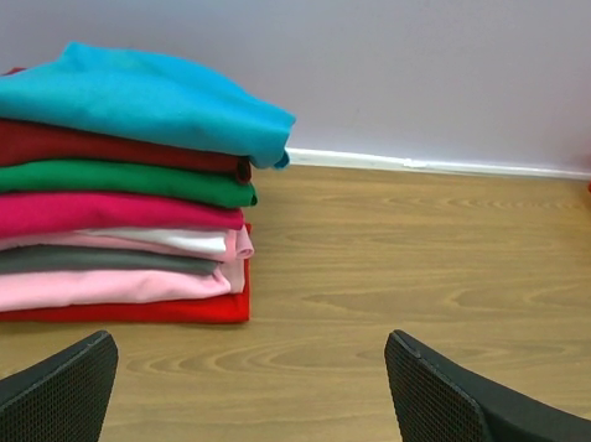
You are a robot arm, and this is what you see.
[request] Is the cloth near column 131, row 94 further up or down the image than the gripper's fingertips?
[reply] Up
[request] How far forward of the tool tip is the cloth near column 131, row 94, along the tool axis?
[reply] 26.1 cm
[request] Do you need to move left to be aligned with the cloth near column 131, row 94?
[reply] Yep
